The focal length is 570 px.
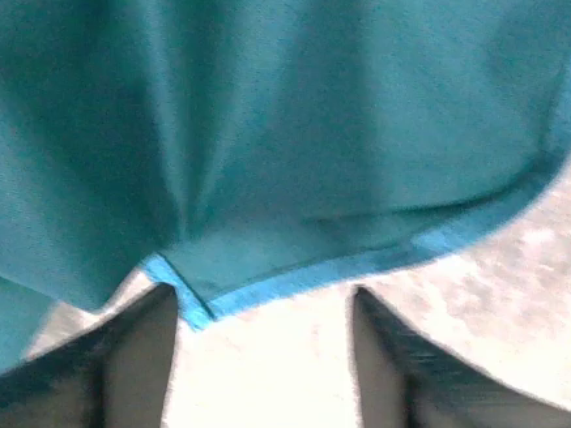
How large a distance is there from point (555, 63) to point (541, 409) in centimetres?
9.3

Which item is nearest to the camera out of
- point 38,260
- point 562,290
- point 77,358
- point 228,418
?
point 77,358

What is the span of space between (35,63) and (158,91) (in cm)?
2.9

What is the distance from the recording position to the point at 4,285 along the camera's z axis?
155 mm

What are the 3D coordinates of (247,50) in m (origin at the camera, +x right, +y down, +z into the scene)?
(-0.009, -0.040, 0.140)

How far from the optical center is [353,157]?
6.04 inches

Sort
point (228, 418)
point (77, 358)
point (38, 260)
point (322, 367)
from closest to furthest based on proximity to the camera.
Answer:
point (77, 358) → point (38, 260) → point (322, 367) → point (228, 418)

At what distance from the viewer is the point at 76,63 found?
13.6cm

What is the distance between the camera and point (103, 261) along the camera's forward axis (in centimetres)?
14.3

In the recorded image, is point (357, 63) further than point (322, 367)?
No

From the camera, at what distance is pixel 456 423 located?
0.063 m

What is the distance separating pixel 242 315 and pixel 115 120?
7.9cm

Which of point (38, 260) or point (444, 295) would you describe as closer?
point (38, 260)

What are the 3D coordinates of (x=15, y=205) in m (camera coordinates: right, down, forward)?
(-0.063, -0.002, 0.131)

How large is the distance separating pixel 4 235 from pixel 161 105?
49mm

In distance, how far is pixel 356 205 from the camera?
6.34 inches

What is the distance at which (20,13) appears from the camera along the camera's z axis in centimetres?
12.5

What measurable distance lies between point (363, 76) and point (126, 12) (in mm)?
60

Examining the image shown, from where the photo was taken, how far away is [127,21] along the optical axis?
0.137 meters

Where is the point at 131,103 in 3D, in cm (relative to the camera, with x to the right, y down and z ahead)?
(-4.0, -2.8, 14.6)

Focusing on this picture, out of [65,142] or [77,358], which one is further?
[65,142]

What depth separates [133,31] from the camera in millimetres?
139

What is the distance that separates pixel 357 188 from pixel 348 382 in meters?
0.081
